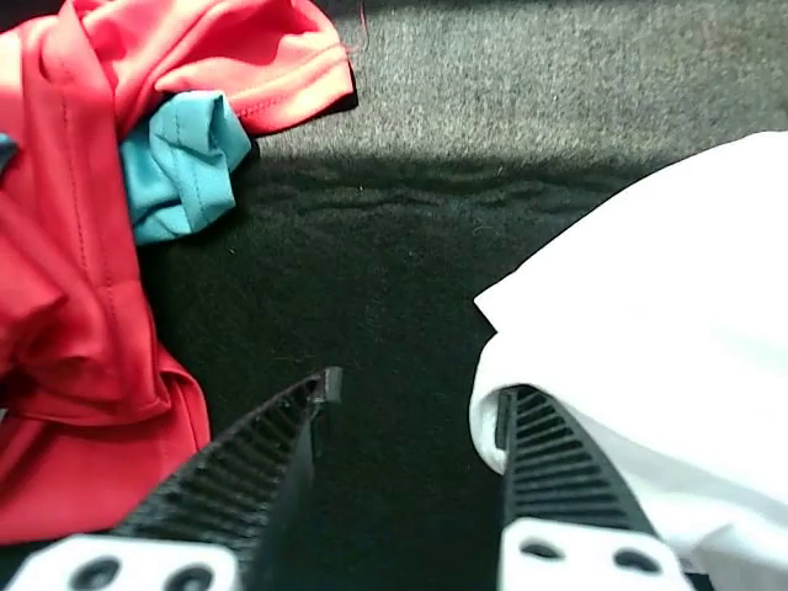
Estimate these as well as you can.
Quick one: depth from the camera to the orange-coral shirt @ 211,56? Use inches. about 8.2 inches
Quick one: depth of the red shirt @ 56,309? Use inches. about 6.3 inches
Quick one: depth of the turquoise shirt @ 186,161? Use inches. about 8.1 inches
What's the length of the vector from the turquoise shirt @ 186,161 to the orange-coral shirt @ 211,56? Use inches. about 1.6 inches
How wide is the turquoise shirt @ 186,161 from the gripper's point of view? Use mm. about 46 millimeters
